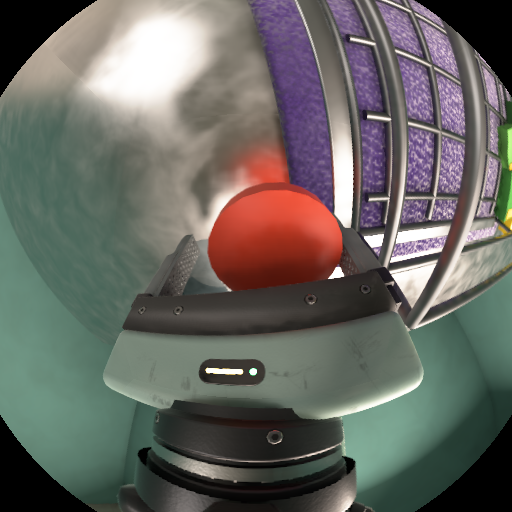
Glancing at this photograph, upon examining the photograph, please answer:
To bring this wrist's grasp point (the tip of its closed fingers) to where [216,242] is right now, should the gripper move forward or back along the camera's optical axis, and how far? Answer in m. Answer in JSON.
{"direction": "back", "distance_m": 0.068}

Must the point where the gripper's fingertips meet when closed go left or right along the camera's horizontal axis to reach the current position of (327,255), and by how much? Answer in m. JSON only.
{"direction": "right", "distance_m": 0.034}

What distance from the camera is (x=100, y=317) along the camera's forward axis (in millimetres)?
348

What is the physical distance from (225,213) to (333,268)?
0.206 feet

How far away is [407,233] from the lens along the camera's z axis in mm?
158

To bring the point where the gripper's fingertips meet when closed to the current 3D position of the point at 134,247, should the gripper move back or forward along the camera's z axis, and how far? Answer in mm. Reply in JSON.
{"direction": "forward", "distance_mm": 52}

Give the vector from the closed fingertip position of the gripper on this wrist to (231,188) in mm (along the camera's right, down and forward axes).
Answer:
(-24, -43, 9)

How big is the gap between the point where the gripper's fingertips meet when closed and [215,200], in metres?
0.055

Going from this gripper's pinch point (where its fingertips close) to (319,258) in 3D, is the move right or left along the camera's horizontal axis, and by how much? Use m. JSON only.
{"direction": "right", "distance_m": 0.030}

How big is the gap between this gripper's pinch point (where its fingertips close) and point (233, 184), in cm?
5.2

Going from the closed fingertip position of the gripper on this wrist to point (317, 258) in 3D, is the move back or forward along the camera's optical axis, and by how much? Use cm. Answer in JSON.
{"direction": "back", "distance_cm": 6.8}

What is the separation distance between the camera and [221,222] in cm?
7.8

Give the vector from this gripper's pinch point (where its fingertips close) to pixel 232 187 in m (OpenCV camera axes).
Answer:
(-0.023, -0.044, 0.008)

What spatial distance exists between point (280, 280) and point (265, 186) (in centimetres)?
4.7

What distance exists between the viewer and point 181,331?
5.7 cm

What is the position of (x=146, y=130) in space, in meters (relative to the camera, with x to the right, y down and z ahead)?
(-0.104, -0.119, 0.121)

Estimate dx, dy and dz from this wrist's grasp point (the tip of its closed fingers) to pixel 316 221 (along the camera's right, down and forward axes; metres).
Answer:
(0.025, 0.005, -0.078)

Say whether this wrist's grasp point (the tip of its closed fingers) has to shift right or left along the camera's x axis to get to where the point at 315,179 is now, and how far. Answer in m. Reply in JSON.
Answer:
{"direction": "right", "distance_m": 0.049}

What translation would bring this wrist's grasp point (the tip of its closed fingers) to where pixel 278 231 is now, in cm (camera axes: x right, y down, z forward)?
(0.9, 0.9, -7.6)

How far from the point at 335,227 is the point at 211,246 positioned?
0.196ft
